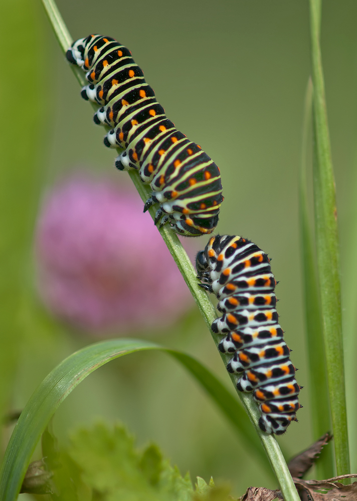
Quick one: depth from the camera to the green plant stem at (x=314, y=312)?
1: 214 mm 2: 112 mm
2
